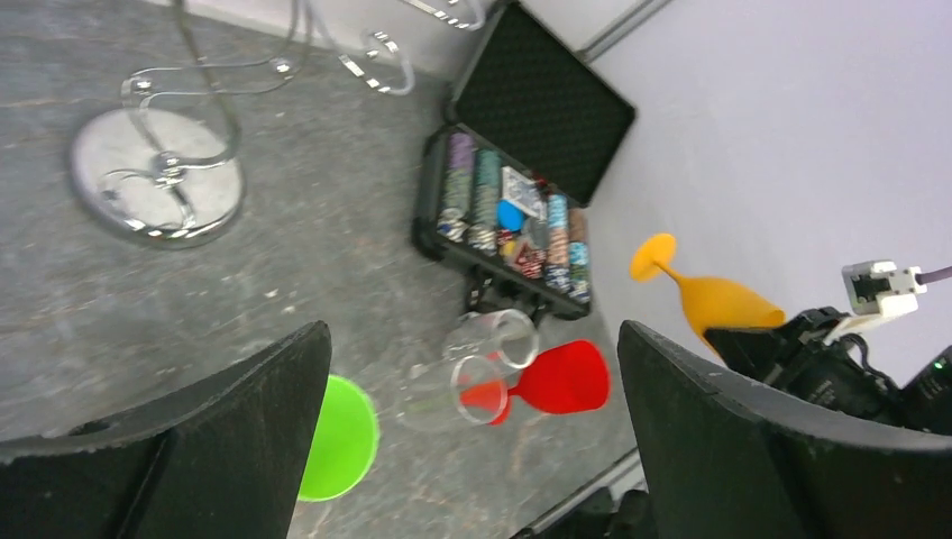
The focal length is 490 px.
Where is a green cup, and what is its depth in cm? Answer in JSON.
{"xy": [345, 440], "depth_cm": 35.6}
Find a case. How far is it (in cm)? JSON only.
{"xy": [537, 109], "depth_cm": 79.1}
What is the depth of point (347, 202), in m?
0.62
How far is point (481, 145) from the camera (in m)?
0.75
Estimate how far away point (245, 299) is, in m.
0.49
